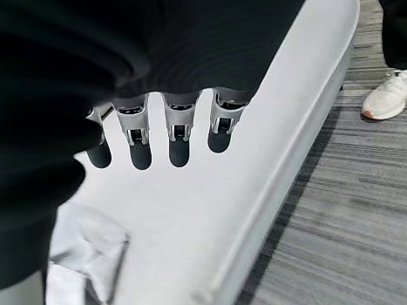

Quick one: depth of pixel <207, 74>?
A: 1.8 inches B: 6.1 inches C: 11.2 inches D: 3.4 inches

D: 3.4 inches

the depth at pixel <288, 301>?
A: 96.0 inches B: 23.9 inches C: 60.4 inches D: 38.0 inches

B: 23.9 inches

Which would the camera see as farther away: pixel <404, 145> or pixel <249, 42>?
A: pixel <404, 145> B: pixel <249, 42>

A: pixel <404, 145>

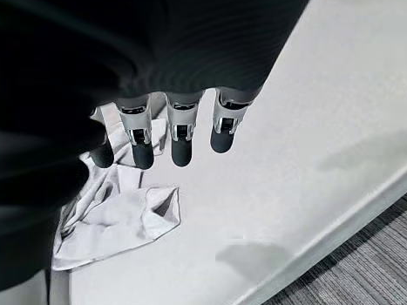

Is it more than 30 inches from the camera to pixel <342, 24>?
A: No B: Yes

A: No

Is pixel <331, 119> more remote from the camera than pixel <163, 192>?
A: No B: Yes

A: No

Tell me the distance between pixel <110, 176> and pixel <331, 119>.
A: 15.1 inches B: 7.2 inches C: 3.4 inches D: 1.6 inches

A: 15.1 inches

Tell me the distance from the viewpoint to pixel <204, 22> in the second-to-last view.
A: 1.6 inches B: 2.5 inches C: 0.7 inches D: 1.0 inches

B: 2.5 inches

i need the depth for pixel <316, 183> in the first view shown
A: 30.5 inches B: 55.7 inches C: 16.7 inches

A: 30.5 inches

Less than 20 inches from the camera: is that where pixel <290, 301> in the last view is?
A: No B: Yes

A: No

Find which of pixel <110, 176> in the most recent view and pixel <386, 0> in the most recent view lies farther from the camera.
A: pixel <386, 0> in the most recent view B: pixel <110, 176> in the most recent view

B: pixel <110, 176> in the most recent view

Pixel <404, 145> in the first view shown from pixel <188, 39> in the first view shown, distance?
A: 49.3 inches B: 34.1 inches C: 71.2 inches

B: 34.1 inches

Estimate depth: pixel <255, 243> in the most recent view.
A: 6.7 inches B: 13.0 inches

B: 13.0 inches

